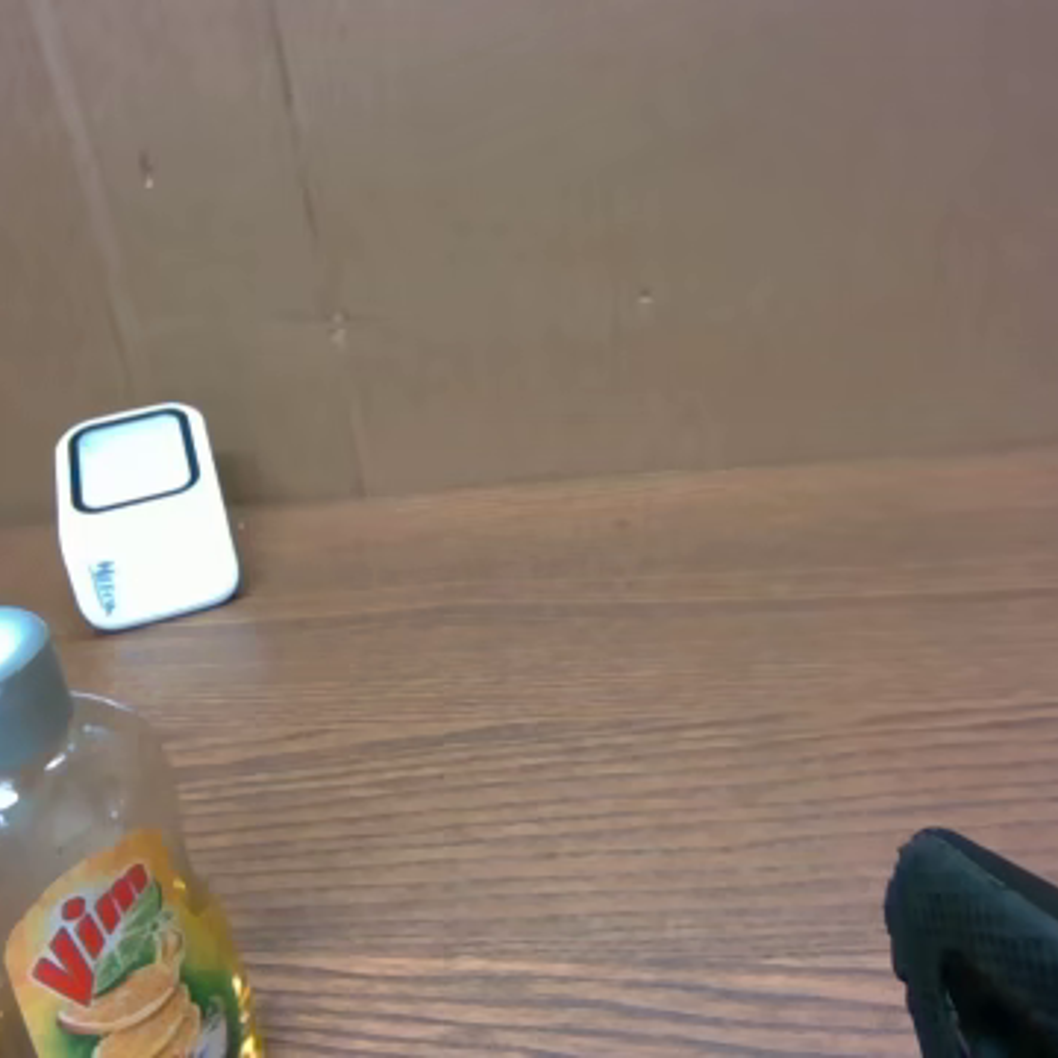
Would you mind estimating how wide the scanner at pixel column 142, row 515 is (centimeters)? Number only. 8.9
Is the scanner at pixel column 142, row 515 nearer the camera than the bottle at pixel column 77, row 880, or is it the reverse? bottle
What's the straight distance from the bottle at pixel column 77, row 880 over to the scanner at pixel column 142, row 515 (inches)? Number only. 13.0
